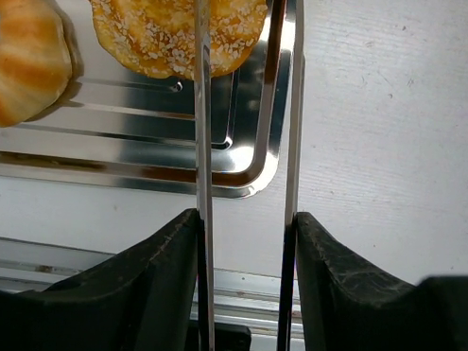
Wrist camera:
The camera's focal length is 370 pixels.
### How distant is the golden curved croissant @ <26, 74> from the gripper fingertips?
That's about 0.220 m.

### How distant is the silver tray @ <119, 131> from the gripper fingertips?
That's about 0.212 m.

